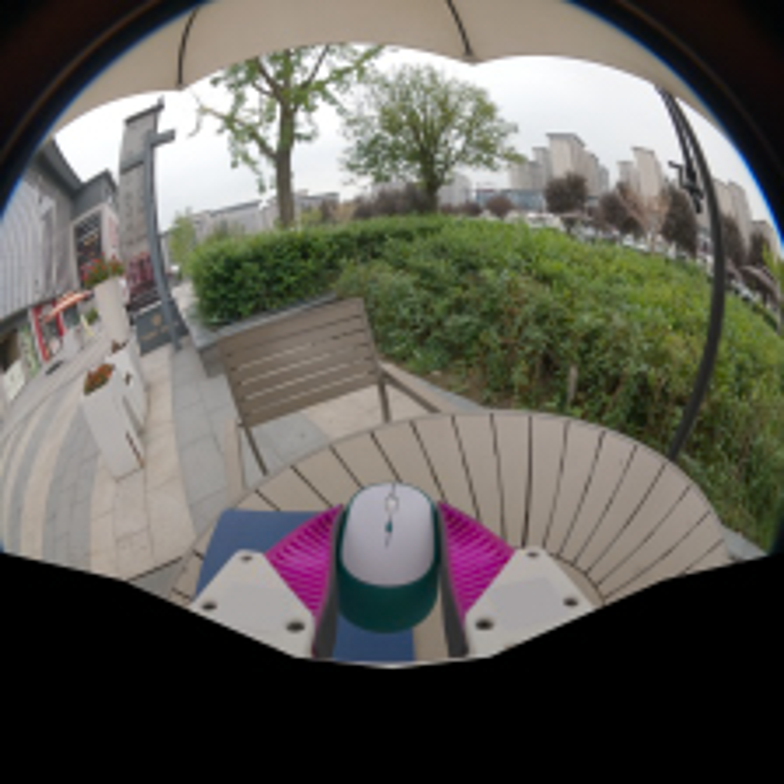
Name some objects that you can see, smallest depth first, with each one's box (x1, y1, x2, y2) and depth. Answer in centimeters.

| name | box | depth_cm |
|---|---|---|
| dark blue mouse pad | [196, 511, 416, 662] | 33.7 |
| brown slatted chair | [217, 298, 452, 497] | 85.4 |
| green hedge | [189, 217, 448, 322] | 259.5 |
| green tree | [168, 206, 200, 273] | 364.9 |

